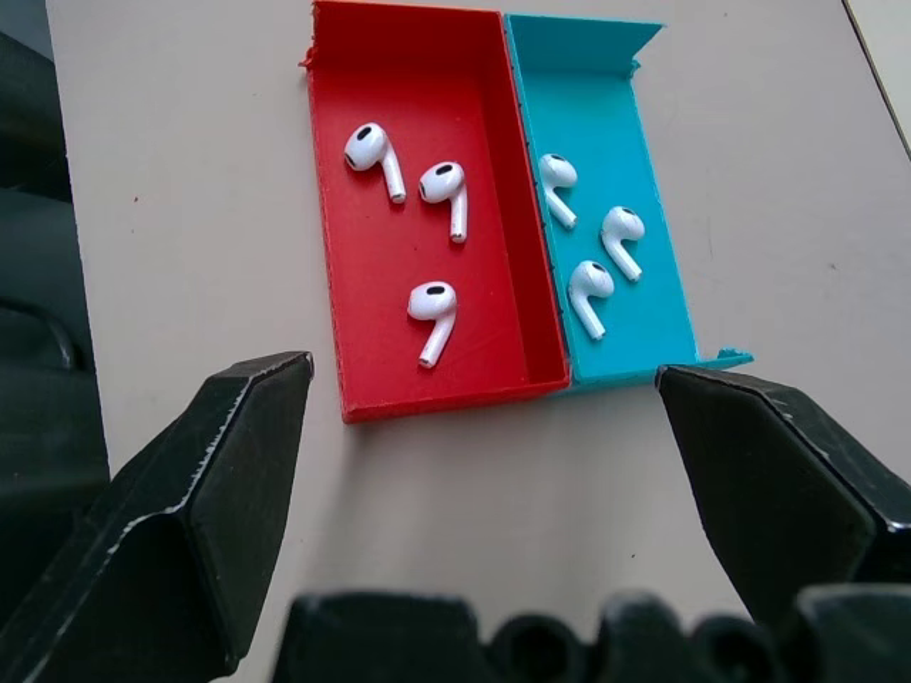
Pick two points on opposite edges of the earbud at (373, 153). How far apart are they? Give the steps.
True size ≈ 2.6 cm
Edges: (353, 133), (403, 184)
Size in pixels = √((403 - 353)² + (184 - 133)²) = 71 px
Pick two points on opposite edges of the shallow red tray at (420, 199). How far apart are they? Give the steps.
True size ≈ 7.8 cm
Edges: (322, 212), (532, 186)
Size in pixels = √((532 - 322)² + (212 - 186)²) = 212 px
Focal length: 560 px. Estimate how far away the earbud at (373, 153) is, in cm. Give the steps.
Distance from the camera = focal length × true size / size in pixels = 560 × 2.6 / 71 = 20.5 cm
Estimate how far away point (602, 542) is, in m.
0.20
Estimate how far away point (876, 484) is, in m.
0.06
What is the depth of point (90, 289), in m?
0.19
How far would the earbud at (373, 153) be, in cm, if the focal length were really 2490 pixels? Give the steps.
Distance from the camera = focal length × true size / size in pixels = 2490 × 2.6 / 71 = 91.2 cm
